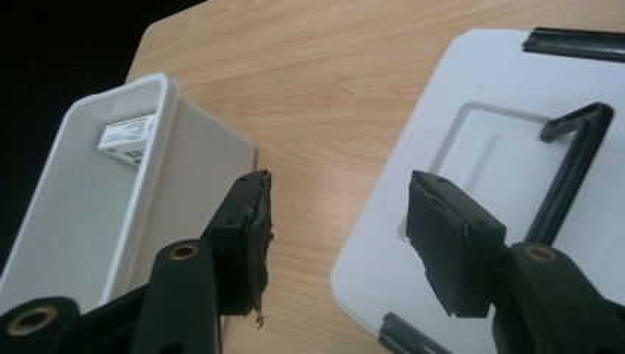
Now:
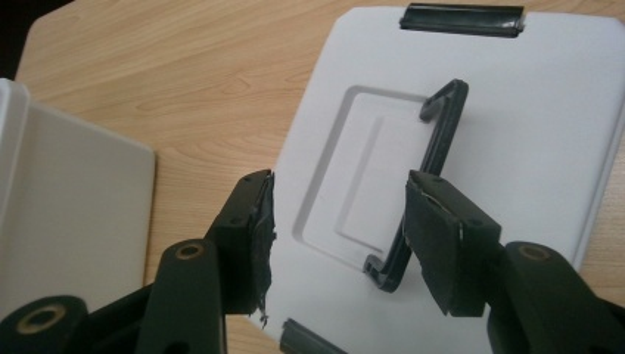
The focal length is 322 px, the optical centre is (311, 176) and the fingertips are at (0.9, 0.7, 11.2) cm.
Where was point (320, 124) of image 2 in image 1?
[432, 135]
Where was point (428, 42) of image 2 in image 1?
[553, 65]
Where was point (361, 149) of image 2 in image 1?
[474, 162]
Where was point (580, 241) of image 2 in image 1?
out of view
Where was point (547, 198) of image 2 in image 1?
out of view
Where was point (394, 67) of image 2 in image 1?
[514, 87]
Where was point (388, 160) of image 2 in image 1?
[504, 175]
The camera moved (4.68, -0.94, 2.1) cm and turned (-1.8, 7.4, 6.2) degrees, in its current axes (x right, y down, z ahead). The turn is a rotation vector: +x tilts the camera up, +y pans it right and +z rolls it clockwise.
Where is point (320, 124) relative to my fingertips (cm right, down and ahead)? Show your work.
Same point in image 1: (432, 135)
Lens distortion: small
Corrected for the turn = (432, 135) rotated by (1.8, -7.4, -6.2) degrees = (382, 116)
Disparity in x = 382 − 320 = 62 px
Pixels from centre = 382 − 311 = 71 px
Depth = (focal length × move right − pixels from centre × move ahead) / disparity = (322 × 4.68 − 71 × 2.1) / 62 = (1506.96 − 149.1) / 62 = 1357.86 / 62 = 21.9 cm
Right of the camera = (x − centre x) × depth / focal length = (320 − 311) × 21.9 / 322 = 0.6 cm
Down from the camera = (y − centre y) × depth / focal length = (124 − 176) × 21.9 / 322 = -3.5 cm
Offset = (right, down, depth) − fingertips = (0.6, -3.5, 21.9) − (0.9, 0.7, 11.2) = (-0.3, -4.2, 10.7) cm
Between the fingers? no
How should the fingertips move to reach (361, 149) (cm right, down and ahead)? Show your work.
Same point in image 1: (474, 162)
Lens distortion: small
Corrected for the turn = (474, 162) rotated by (1.8, -7.4, -6.2) degrees = (422, 138)
Disparity in x = 422 − 361 = 61 px
Pixels from centre = 422 − 311 = 111 px
Depth = (focal length × move right − pixels from centre × move ahead) / disparity = (322 × 4.68 − 111 × 2.1) / 61 = (1506.96 − 233.1) / 61 = 1273.86 / 61 = 20.9 cm
Right of the camera = (x − centre x) × depth / focal length = (361 − 311) × 20.9 / 322 = 3.2 cm
Down from the camera = (y − centre y) × depth / focal length = (149 − 176) × 20.9 / 322 = -1.8 cm
Offset = (right, down, depth) − fingertips = (3.2, -1.8, 20.9) − (0.9, 0.7, 11.2) = (2.3, -2.5, 9.7) cm
Between the fingers? no
